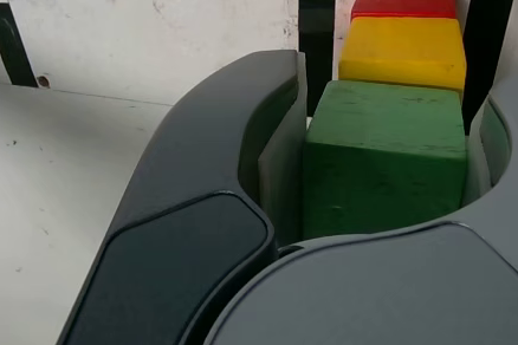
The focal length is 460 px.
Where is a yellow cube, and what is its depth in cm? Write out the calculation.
Position in the image: (410, 51)
Edges: (346, 43), (464, 56)
Size in the image = sqrt((464 - 346)^2 + (56 - 43)^2) = 119 px
True size ≈ 3.9 cm
Depth = focal length * true size / size in the image = 460 * 3.9 / 119 = 15.1 cm
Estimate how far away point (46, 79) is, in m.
0.289
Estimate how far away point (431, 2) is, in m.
0.187
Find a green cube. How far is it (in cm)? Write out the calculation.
Position in the image: (384, 145)
Edges: (304, 159), (465, 159)
Size in the image = 465 - 304 = 161 px
True size ≈ 3.8 cm
Depth = focal length * true size / size in the image = 460 * 3.8 / 161 = 10.9 cm
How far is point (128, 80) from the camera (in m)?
0.275
